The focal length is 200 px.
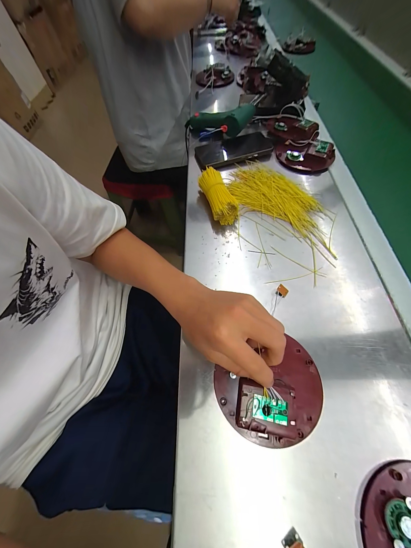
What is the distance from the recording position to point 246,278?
309mm

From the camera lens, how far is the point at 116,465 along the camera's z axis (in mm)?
296

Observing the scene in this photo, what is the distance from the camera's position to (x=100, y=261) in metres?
0.33

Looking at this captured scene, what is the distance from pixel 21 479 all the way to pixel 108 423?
0.13 meters

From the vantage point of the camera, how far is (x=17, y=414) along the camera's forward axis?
0.689 feet

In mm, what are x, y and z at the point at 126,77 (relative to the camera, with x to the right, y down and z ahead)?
(-236, -586, 591)

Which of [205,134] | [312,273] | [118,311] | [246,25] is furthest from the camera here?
[246,25]

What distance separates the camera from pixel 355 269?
30.3cm

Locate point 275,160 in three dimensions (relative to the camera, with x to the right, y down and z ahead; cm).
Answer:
(15.4, -25.0, 43.7)

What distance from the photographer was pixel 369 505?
0.19 m

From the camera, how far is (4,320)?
0.19 meters

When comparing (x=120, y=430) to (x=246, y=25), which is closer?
(x=120, y=430)

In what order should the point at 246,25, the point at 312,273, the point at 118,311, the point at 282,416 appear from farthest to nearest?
the point at 246,25 > the point at 118,311 > the point at 312,273 > the point at 282,416

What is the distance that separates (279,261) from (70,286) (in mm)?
312

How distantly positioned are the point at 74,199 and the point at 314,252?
355mm

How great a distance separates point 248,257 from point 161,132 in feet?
2.11

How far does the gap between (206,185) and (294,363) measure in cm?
32.0

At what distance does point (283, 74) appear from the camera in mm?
461

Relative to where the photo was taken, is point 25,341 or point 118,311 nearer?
point 25,341

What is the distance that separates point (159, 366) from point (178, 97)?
811mm

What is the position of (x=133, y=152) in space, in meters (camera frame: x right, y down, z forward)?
(-0.270, -0.452, 0.737)

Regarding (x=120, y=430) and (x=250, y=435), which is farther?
(x=120, y=430)

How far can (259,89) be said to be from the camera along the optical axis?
0.52 meters
